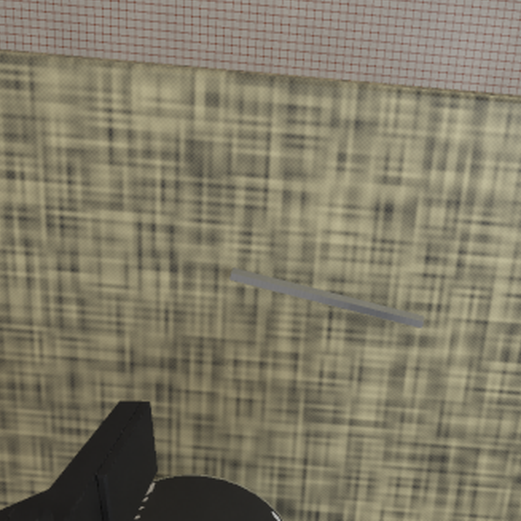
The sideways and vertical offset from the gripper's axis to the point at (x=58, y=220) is 4.5 in to the left and 0.9 in up.
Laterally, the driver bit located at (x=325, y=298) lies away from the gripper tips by 0.5 in to the left.
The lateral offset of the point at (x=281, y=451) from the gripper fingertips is 1.2 in to the left.
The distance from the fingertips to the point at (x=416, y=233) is 4.0 in.
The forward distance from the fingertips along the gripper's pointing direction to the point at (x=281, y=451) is 3.8 in.
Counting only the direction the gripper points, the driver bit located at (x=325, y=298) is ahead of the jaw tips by 3.6 in.
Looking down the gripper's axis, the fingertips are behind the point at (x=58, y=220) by 3.8 in.
